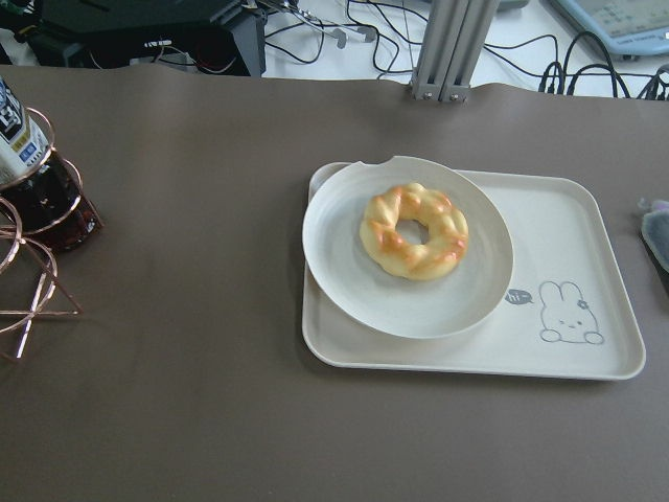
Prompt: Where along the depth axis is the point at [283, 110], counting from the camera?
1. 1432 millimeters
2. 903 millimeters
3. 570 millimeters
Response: 3

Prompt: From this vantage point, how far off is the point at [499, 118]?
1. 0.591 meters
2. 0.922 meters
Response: 1

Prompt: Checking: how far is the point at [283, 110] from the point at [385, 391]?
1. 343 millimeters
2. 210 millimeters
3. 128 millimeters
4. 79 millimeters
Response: 1

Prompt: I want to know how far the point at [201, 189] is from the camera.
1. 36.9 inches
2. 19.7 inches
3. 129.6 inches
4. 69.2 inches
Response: 2

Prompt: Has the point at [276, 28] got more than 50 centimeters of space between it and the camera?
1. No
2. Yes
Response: 2

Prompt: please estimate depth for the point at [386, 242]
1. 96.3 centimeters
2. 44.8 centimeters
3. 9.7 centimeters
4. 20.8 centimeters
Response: 2

